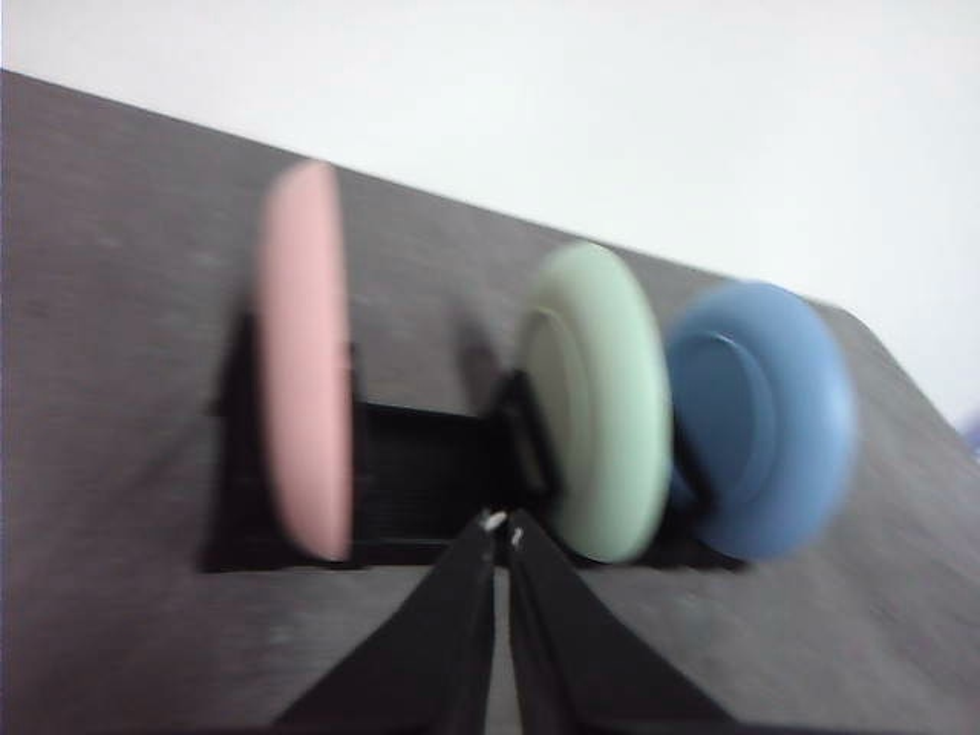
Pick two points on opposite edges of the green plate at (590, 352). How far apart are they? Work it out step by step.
Actual size ≈ 18.4 cm
Edges: (571, 246), (626, 560)
Apparent size = √((626 - 571)² + (560 - 246)²) = 319 px
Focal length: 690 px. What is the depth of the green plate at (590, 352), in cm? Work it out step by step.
Distance from the camera = focal length × actual size / apparent size = 690 × 18.4 / 319 = 39.8 cm
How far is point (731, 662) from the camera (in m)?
0.489
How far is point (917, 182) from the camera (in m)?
0.953
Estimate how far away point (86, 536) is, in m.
0.350
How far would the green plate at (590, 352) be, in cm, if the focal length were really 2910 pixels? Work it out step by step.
Distance from the camera = focal length × actual size / apparent size = 2910 × 18.4 / 319 = 167.8 cm
